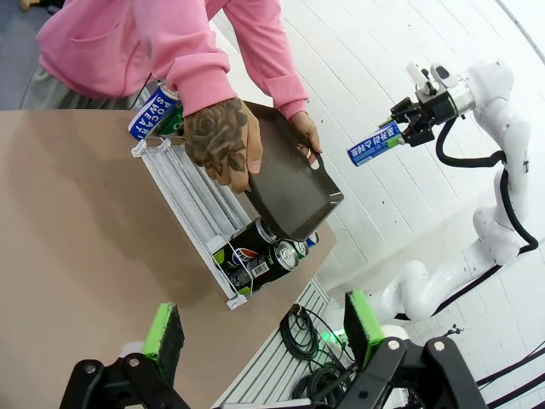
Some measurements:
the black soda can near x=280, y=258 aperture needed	0.048 m
